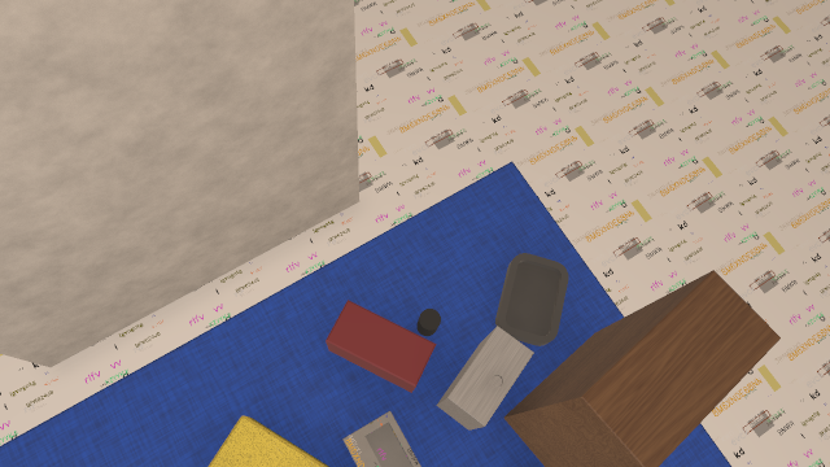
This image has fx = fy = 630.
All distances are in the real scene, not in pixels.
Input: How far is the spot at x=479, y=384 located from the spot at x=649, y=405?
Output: Approx. 14.9 centimetres.
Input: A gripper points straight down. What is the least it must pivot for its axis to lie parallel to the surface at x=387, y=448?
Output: Approx. 90°.
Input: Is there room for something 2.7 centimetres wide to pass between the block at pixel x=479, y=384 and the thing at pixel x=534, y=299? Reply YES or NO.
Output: NO.
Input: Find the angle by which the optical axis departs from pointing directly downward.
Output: Approx. 20°.
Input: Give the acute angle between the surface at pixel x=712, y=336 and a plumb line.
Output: Approx. 90°.
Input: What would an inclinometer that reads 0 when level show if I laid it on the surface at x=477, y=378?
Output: Approx. 0°.
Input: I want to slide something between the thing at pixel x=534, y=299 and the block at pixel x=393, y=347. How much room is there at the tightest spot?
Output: Approx. 6.4 centimetres.
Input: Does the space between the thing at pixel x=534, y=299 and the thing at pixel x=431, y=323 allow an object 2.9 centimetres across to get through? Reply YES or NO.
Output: YES.
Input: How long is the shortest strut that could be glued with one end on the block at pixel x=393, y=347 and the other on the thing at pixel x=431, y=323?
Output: Approx. 1.2 centimetres.
